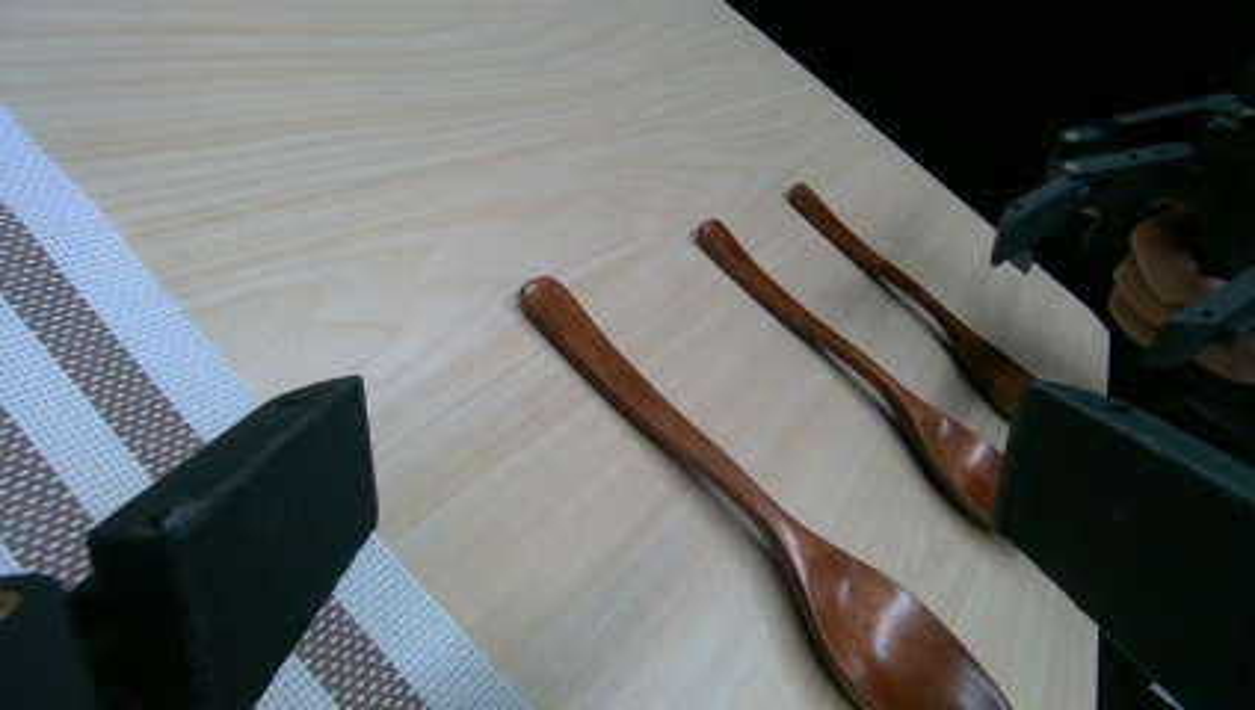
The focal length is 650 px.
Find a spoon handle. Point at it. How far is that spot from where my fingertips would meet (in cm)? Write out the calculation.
Where the fingertips would meet: at (682, 398), depth ≈ 11.4 cm
Spoon handle: at (552, 306), depth ≈ 20.2 cm
Forward = object depth - fingertip depth = 20.2 - 11.4 = 8.8 cm
Right of the fingertips ≈ -3.3 cm
Down from the fingertips ≈ -2.3 cm
Distance = sqrt(forward^2 + right^2 + down^2) = sqrt(8.8^2 + (-3.3)^2 + (-2.3)^2) = 9.7 cm
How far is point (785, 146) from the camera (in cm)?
39.5
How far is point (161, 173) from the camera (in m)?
0.174
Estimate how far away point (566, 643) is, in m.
0.145
